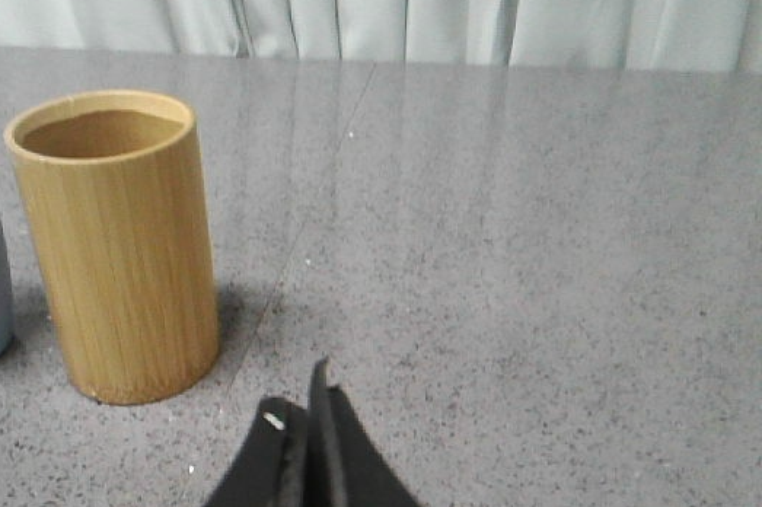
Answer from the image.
[INFO] the cup near (107, 160) estimated length: 15.1 cm
[INFO] the cup near (107, 160) measured width: 7.5 cm
[INFO] lens-to-cup near (107, 160) distance: 28.6 cm
